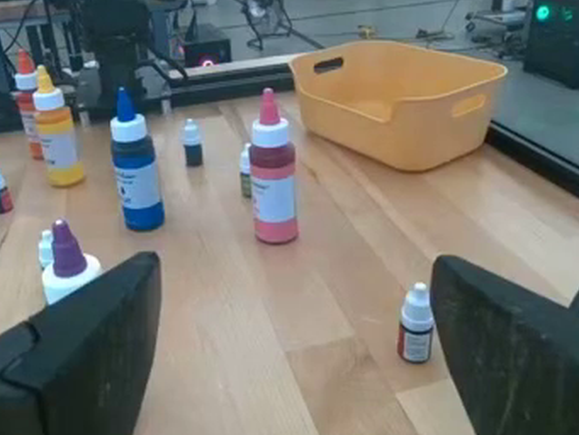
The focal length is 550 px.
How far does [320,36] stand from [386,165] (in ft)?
9.80

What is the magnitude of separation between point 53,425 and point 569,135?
2803 mm

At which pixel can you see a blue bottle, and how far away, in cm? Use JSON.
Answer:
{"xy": [134, 167], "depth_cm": 42.2}

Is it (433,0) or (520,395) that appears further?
(433,0)

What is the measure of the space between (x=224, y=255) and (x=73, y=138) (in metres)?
0.22

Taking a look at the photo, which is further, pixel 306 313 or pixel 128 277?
pixel 306 313

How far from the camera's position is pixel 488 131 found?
0.56 m

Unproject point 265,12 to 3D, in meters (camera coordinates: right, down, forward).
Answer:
(-0.154, -1.308, 3.461)

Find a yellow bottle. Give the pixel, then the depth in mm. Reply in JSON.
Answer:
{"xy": [53, 133], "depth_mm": 497}

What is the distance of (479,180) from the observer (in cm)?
49.9

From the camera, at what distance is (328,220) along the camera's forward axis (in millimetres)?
452

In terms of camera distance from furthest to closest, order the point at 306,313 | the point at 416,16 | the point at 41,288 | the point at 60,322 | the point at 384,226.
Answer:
the point at 416,16, the point at 384,226, the point at 41,288, the point at 306,313, the point at 60,322

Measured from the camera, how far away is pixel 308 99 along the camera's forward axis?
572 mm

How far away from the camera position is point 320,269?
39.5cm

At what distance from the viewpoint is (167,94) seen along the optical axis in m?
0.70

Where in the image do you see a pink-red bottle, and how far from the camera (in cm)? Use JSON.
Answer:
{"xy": [274, 174], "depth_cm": 39.9}

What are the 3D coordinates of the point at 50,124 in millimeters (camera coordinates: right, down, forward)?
(-223, -86, 492)

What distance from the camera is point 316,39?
3.29 m

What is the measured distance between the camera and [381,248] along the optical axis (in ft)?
1.36
